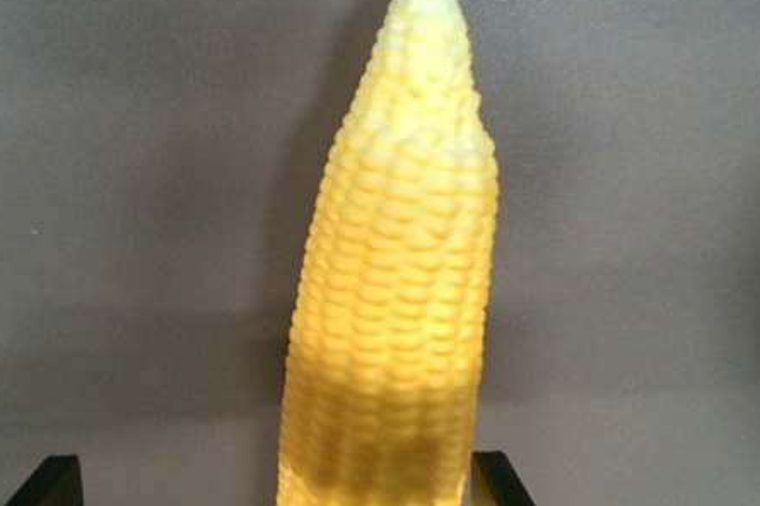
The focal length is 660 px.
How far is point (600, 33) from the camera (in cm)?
15.1
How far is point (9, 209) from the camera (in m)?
0.169
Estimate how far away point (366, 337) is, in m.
0.137
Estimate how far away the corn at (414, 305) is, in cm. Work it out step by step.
Actual size: about 4.1 cm
Edges: (299, 294), (484, 313)
Apparent size = sqrt((484 - 299)^2 + (313 - 294)^2) = 186 px
Depth = focal length * actual size / apparent size = 660 * 4.1 / 186 = 14.5 cm
